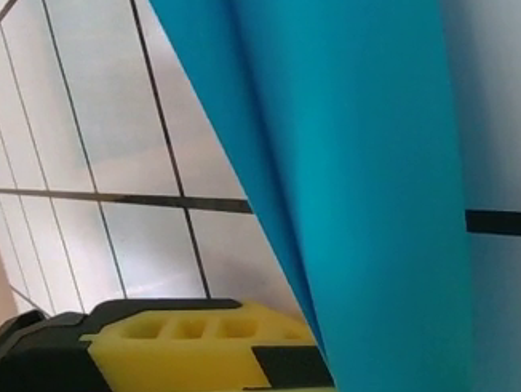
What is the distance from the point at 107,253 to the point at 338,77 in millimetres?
246

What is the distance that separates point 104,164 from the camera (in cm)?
27.5

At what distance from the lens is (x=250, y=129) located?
0.316 ft

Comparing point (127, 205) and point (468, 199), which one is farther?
point (127, 205)

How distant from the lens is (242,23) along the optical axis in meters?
0.09

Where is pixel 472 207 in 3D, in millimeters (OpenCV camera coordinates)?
(36, 2, 103)

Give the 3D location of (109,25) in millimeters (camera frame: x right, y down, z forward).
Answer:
(-51, -59, 225)

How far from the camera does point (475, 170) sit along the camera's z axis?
10.0 centimetres

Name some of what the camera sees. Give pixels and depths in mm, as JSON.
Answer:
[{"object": "curled paper", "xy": [344, 131], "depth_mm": 84}]

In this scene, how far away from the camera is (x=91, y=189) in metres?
0.30

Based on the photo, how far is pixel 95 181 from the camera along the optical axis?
294 millimetres

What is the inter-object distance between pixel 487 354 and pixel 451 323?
0.94 inches

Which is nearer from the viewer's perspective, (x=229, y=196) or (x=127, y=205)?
(x=229, y=196)

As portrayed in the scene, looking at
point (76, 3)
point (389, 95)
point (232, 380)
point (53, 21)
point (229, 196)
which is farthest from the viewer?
point (53, 21)

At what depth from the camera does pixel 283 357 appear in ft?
0.48

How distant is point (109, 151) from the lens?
0.26 metres

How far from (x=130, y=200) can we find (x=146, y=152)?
0.124ft
